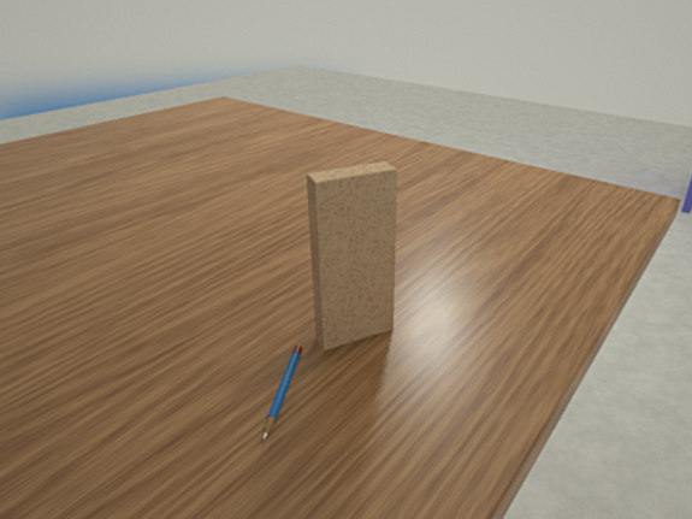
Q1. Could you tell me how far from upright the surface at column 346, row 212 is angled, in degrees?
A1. 0

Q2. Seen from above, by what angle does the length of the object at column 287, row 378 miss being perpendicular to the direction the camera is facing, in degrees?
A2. 80

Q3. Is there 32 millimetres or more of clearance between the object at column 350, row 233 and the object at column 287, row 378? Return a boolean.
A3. False

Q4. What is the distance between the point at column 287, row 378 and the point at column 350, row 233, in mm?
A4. 124

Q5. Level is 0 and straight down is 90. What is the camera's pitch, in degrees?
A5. 30

